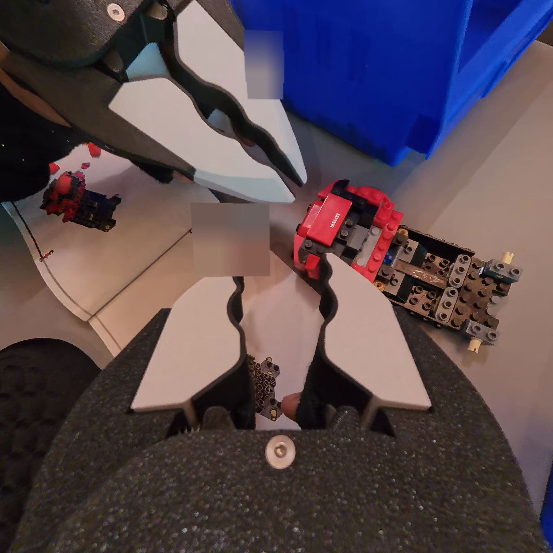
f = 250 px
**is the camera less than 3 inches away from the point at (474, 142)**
no

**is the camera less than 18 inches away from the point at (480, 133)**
yes

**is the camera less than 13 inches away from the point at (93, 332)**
yes

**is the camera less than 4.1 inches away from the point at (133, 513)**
yes

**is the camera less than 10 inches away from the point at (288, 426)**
yes

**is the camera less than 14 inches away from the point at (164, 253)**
yes

